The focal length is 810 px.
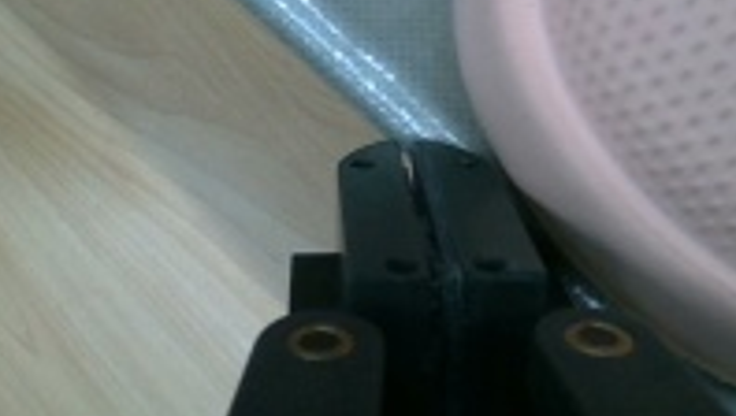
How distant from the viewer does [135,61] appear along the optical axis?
0.342 metres

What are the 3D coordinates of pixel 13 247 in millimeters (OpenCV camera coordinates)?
(-157, 17, 353)

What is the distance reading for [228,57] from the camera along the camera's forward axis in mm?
331

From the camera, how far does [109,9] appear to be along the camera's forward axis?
346mm

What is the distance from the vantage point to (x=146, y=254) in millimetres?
336

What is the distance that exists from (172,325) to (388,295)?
26.4cm

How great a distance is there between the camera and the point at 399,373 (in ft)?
0.277

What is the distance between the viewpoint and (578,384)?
68 millimetres

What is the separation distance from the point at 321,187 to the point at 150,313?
0.294 ft

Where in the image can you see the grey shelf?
[373,20]

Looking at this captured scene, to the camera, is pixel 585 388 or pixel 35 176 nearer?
pixel 585 388

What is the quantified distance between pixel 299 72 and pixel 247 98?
0.96 inches

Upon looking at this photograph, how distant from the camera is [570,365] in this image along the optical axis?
0.231 feet

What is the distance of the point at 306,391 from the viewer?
6.7 cm

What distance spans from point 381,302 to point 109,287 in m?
0.280

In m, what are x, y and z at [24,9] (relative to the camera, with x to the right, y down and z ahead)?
(-0.157, -0.091, 0.358)

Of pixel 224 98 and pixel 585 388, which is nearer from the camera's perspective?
pixel 585 388
